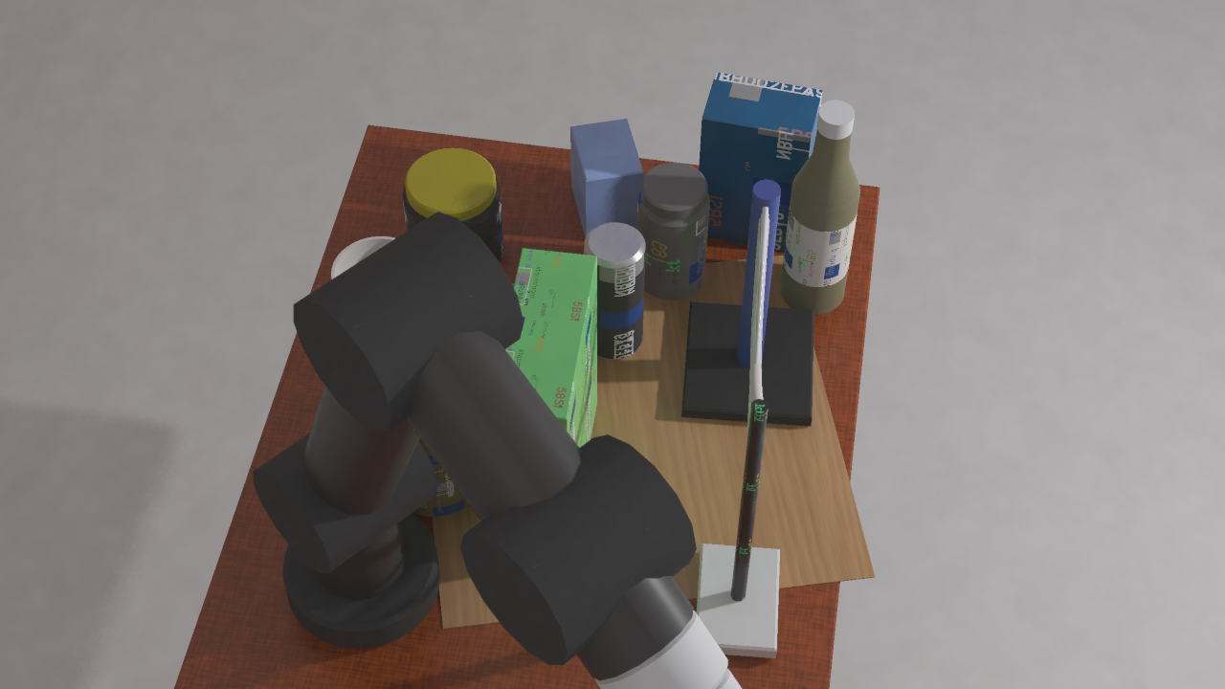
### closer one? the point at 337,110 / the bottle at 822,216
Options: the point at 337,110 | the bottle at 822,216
the bottle at 822,216

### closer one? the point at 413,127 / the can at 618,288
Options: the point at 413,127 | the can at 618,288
the can at 618,288

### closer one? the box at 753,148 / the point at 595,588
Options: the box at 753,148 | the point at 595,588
the point at 595,588

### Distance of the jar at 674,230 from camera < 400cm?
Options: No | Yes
Yes

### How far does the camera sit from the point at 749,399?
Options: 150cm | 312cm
150cm

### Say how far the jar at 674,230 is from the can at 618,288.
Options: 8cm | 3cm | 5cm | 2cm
8cm

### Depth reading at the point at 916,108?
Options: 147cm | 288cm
288cm

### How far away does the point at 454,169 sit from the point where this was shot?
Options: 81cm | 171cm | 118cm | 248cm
171cm

